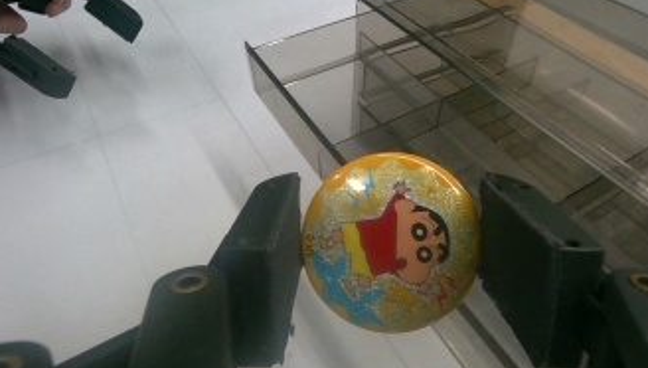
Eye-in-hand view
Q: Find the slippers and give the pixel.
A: I'd need a view that shows the slippers, and this one doesn't.
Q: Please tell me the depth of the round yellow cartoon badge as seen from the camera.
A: Estimated at 3.3 inches.
